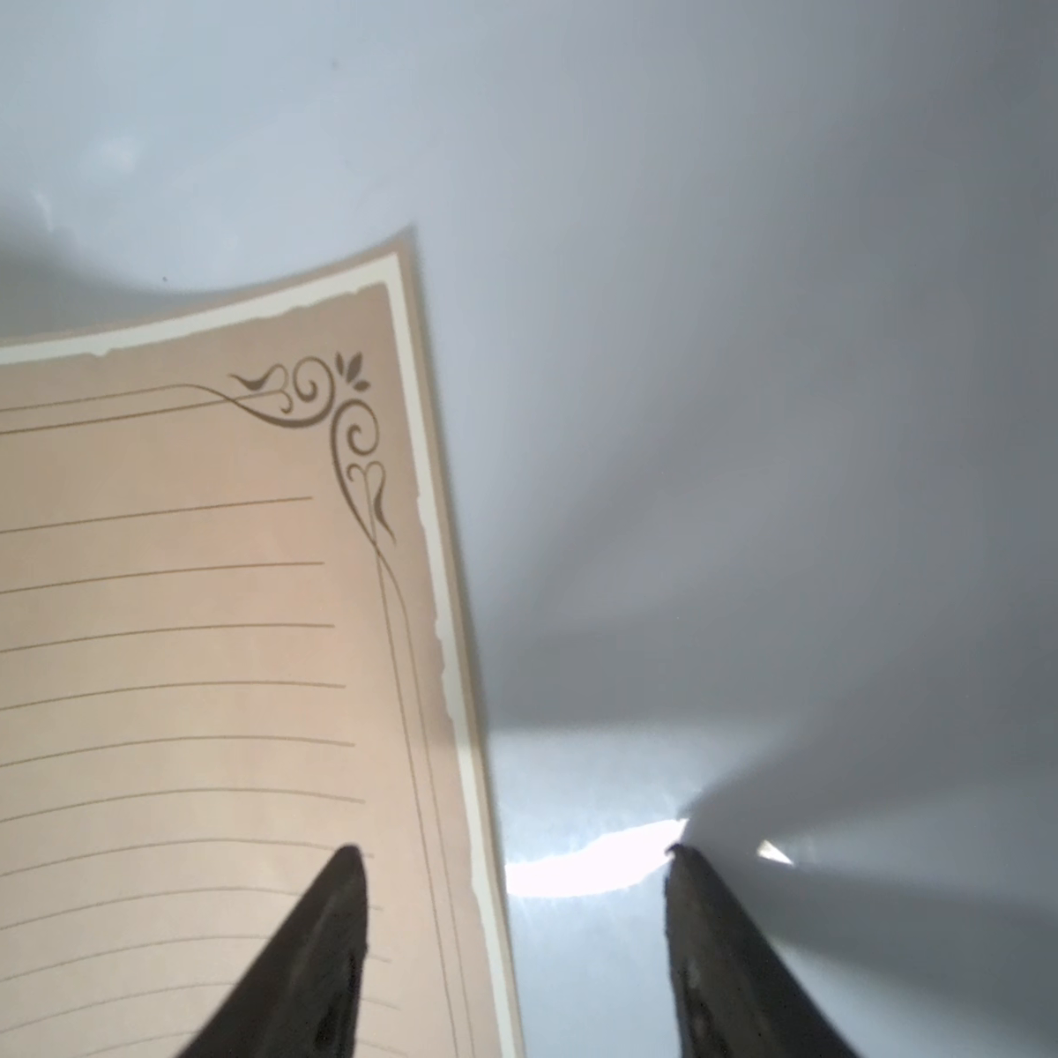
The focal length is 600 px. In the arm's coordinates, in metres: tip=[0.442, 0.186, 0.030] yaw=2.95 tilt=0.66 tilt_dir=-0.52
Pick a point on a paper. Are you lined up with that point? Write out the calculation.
Paper: at (76, 663)
Spot straight below the gripper: (570, 812)
Error right in the picture ≈ -0.104 m
Error up in the picture ≈ 0.012 m
Picture right, in the arm's axes = (cos(yaw), sin(yaw)) = (cos(2.95), sin(2.95)) = (-0.982, 0.190)
Picture up, in the arm's axes = (-sin(yaw), cos(yaw)) = (-0.190, -0.982)
Move = error right · picture right + error up · picture up = -0.104 · (-0.982, 0.190) + 0.012 · (-0.190, -0.982) = (0.100, -0.032) m
Goal = tip + move = (0.442, 0.186) + (0.100, -0.032) = (0.542, 0.154) m
Length of the move = √(0.100² + (-0.032)²) = 0.105 m
Lined up (within 0.02 m)? 0.105 ≥ 0.02, so no
